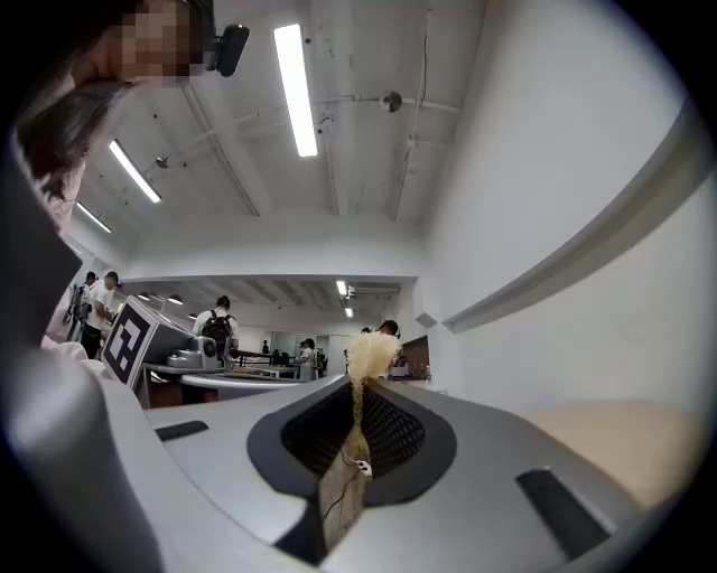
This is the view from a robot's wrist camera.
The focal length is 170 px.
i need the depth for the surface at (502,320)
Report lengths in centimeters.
106.7

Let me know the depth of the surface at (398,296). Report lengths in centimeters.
458.2

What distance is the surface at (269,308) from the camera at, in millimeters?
5214

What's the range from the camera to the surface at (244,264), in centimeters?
232.8

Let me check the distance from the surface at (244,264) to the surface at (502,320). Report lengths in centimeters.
320.5

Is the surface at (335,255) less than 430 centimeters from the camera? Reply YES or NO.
YES

